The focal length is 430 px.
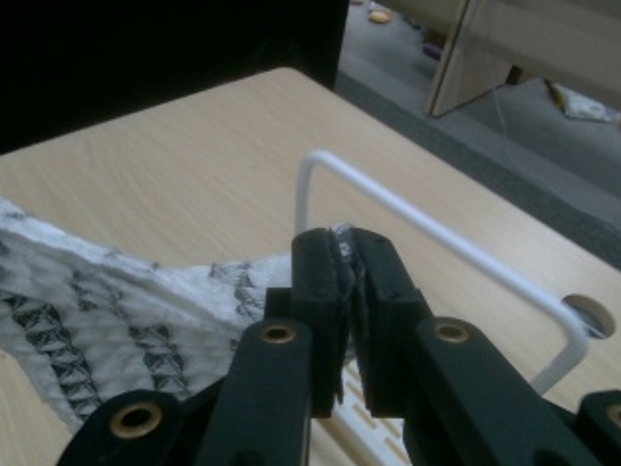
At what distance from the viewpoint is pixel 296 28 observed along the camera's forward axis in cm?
150.0

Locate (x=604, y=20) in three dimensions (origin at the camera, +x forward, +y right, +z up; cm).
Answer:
(126.6, 84.8, 61.4)

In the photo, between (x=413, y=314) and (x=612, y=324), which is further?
(x=612, y=324)

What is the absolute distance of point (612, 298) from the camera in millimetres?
429

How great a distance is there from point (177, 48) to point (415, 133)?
3.059 feet

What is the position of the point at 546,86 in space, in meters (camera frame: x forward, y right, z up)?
(2.089, 1.128, 0.703)

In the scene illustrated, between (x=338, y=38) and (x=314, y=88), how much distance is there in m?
0.92

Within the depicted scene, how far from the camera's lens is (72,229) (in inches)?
16.61

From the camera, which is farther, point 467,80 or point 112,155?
point 467,80

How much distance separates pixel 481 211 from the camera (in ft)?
1.65

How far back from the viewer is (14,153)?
0.49m

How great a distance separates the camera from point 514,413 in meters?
0.05

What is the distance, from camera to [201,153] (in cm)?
52.4

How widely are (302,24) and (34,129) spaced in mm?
908

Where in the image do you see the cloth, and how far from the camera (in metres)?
(96, 304), 0.103 metres

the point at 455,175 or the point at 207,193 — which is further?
the point at 455,175

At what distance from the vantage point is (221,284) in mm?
98

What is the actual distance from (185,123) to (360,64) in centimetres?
169.5
